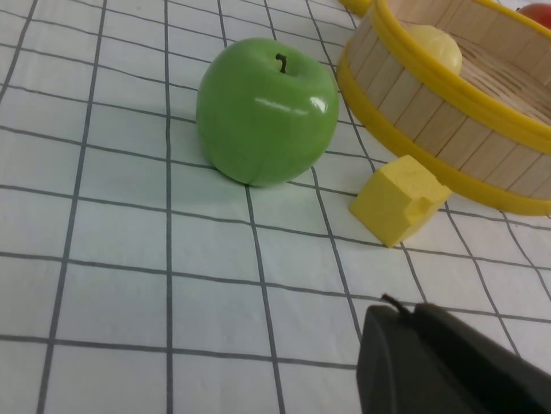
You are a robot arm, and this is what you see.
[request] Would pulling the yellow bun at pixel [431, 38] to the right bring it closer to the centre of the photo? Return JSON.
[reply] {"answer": "no"}
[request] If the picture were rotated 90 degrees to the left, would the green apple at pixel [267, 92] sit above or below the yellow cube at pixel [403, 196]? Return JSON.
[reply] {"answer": "below"}
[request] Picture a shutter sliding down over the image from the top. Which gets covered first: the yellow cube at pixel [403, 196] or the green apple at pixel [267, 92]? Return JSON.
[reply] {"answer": "the green apple"}
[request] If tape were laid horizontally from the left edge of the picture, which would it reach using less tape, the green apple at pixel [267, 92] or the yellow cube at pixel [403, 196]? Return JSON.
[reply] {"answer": "the green apple"}
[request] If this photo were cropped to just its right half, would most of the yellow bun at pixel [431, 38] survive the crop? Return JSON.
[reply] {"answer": "yes"}
